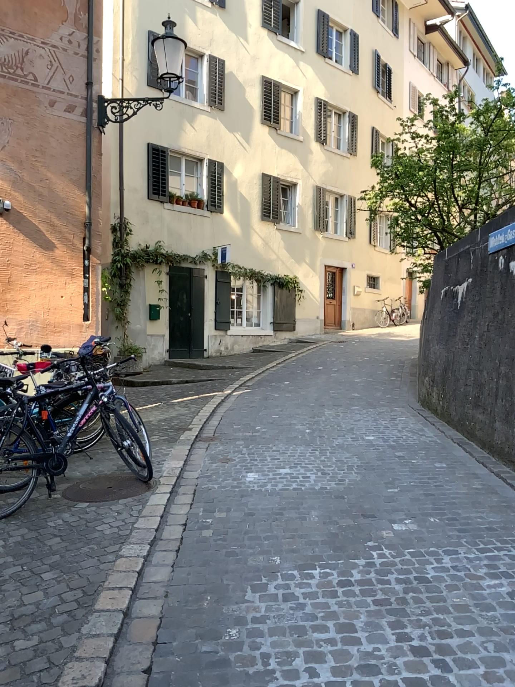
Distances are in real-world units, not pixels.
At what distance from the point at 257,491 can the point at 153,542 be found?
112cm

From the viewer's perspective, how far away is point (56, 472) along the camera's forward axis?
4.38 meters

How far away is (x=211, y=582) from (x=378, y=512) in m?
1.44

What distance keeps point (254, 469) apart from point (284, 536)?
141 cm

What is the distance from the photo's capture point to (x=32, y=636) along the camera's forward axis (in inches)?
96.3

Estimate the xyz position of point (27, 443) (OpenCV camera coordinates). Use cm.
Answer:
(-171, 75, 423)

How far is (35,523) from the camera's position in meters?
3.84

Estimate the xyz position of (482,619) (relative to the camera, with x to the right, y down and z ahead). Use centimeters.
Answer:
(101, 126, 259)

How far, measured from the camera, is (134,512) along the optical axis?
12.9 feet

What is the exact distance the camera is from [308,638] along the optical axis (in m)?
2.45

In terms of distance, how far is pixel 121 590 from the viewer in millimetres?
2844

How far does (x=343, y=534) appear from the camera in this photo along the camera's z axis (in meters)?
3.58

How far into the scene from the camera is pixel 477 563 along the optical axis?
10.3 feet

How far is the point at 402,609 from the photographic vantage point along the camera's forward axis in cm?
268

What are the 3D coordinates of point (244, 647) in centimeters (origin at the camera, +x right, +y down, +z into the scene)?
(-6, 128, 240)
